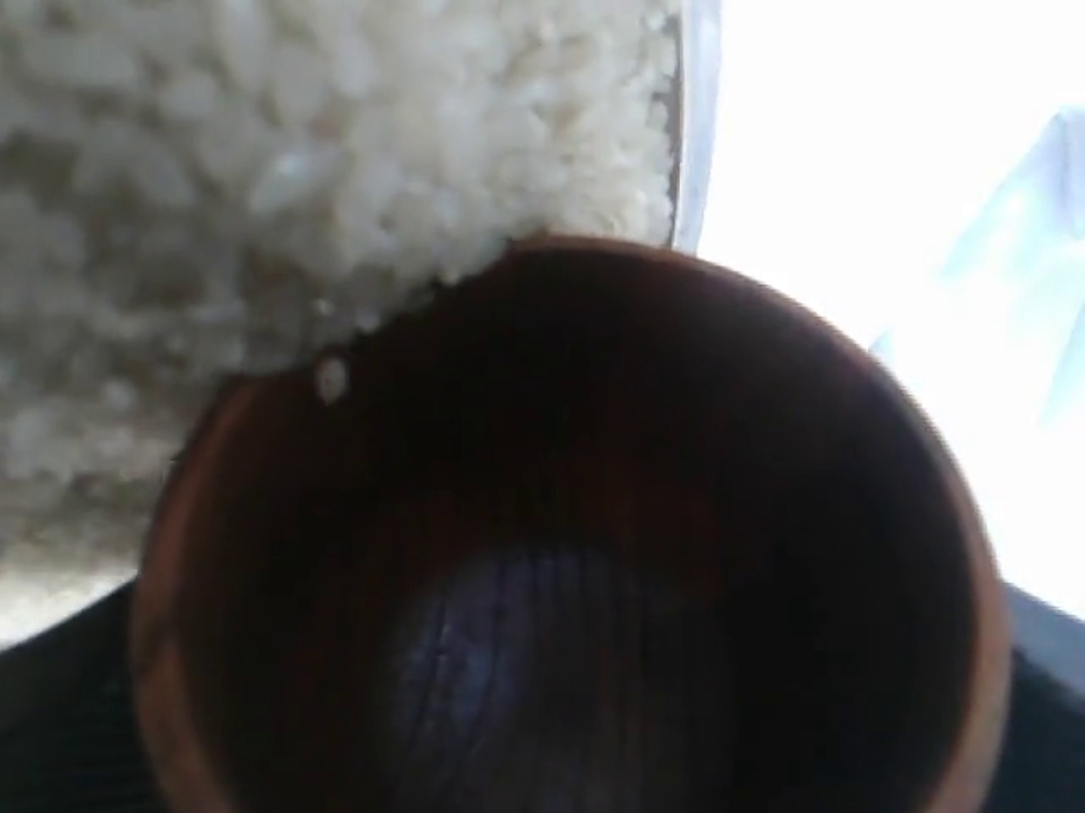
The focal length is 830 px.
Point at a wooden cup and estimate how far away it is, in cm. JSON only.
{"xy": [560, 561], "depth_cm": 12.3}
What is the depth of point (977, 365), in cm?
58.2
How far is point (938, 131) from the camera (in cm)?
26.6
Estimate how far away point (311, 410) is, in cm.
9.1
